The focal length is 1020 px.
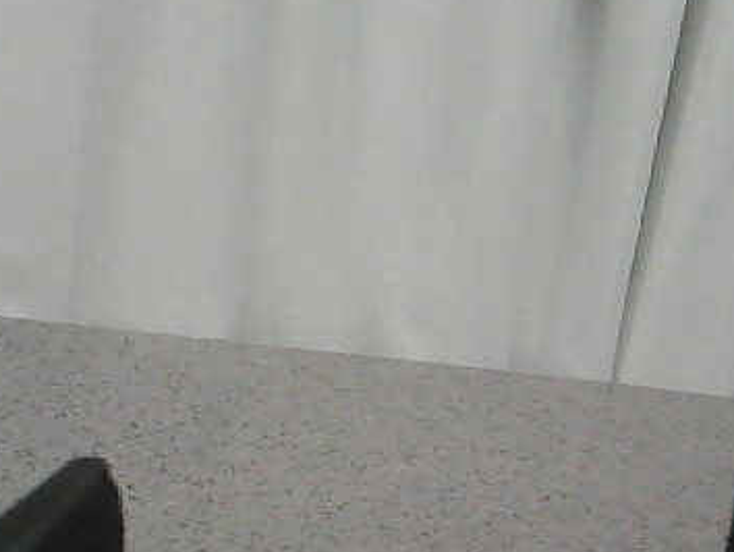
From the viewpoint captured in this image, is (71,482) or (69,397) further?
(69,397)

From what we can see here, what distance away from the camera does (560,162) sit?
2.097 feet

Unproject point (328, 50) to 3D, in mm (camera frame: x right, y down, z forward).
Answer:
(-23, -134, 609)

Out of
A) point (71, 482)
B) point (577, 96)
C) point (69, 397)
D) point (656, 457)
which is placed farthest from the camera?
point (577, 96)

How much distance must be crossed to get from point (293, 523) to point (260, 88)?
10.18 inches

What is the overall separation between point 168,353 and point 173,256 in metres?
0.06

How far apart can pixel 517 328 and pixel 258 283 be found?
17.1cm

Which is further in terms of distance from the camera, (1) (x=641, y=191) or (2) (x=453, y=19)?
(1) (x=641, y=191)

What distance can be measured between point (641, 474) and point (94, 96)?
36.6 cm

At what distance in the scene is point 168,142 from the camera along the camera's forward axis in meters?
0.59

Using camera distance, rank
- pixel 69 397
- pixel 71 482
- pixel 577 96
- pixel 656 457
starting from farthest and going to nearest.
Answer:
1. pixel 577 96
2. pixel 656 457
3. pixel 69 397
4. pixel 71 482

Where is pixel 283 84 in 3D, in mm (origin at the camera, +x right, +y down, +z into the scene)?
(-50, -114, 609)

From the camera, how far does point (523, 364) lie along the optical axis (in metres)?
0.68

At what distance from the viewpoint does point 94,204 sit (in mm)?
594

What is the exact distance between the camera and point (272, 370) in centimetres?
60.9

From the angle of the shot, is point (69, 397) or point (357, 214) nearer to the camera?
point (69, 397)

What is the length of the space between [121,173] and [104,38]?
0.08 metres

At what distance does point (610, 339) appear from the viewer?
0.67 metres

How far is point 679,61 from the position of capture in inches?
24.35

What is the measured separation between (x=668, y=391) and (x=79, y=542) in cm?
62.5

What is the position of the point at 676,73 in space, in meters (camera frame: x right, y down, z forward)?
(0.192, -0.126, 0.621)

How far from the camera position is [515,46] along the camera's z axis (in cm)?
59.5

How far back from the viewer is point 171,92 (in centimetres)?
57.8
